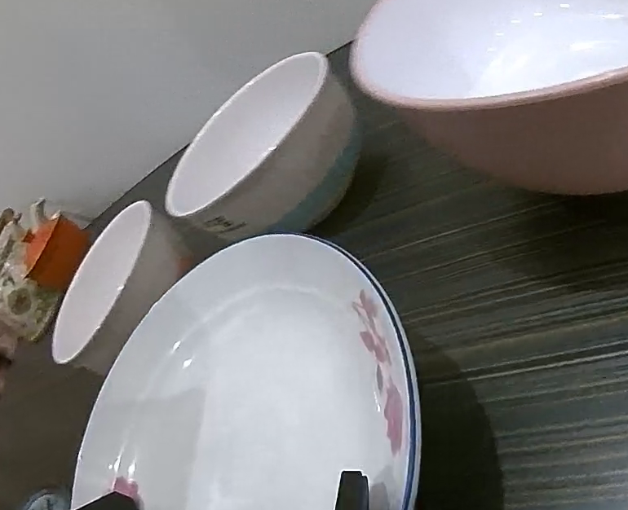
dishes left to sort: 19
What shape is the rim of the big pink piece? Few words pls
round, roughly circular

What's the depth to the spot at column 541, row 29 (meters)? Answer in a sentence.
The spot at column 541, row 29 has a depth from the camera of 0.183 metres.

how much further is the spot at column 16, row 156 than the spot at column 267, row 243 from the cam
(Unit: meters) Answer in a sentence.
Along the optical axis, the spot at column 16, row 156 lies beyond the spot at column 267, row 243 by 0.381 metres.

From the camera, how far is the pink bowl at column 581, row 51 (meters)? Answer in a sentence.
Relative to the camera, the pink bowl at column 581, row 51 sits at a depth of 0.175 metres.

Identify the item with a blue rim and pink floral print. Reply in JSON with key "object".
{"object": "plate"}

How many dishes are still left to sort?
There are 19 dishes left to sort.

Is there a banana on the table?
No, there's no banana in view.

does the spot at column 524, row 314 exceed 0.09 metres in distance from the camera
yes

